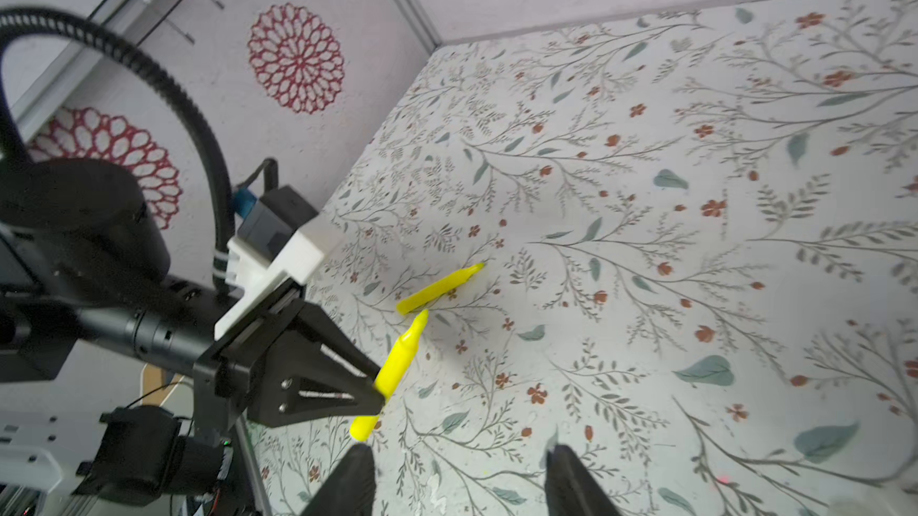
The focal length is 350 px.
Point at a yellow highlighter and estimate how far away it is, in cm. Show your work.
Pixel: (448, 283)
Edge pixels: (398, 310), (484, 264)
Apparent size = sqrt((484 - 398)^2 + (310 - 264)^2) = 98 px
Actual size: about 11.7 cm
Distance = focal length * actual size / apparent size = 350 * 11.7 / 98 = 41.8 cm
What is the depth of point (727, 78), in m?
0.336
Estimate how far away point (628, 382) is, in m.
0.265
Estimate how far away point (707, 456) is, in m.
0.222
